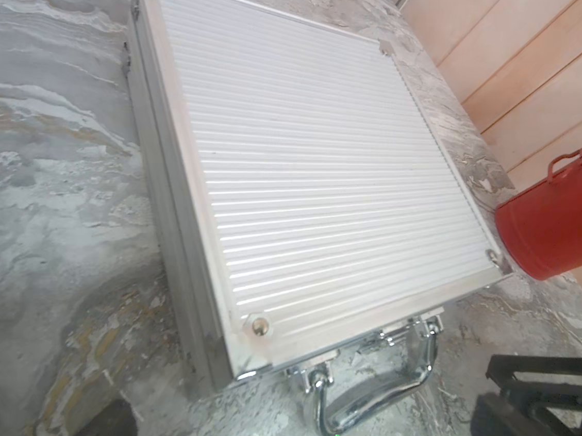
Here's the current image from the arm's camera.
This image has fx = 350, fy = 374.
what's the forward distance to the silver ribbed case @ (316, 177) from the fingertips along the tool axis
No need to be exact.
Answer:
Looks like 11 centimeters.
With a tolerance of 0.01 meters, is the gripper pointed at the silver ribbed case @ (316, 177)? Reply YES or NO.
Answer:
NO.
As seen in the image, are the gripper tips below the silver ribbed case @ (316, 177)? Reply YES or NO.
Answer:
YES.
